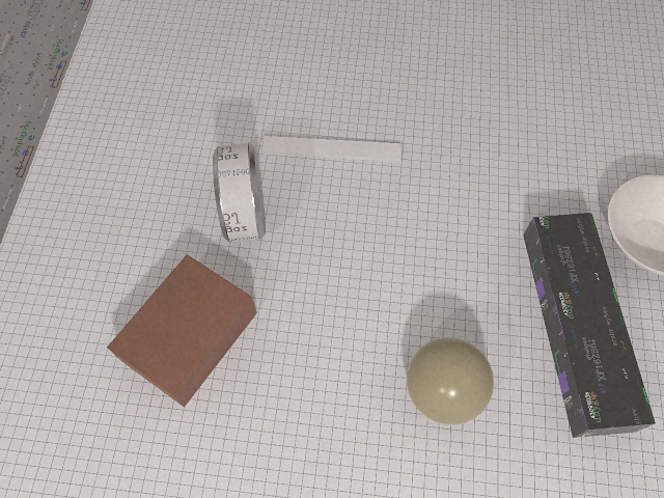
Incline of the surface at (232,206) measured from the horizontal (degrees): 46°
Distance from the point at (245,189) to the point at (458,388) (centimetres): 22.7 centimeters
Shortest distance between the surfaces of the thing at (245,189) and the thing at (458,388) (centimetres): 16.4 centimeters
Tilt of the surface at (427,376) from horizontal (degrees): 39°
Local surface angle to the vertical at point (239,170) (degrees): 84°
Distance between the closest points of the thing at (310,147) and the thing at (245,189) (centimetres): 3.6 centimeters
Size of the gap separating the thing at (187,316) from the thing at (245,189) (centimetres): 3.0 centimeters
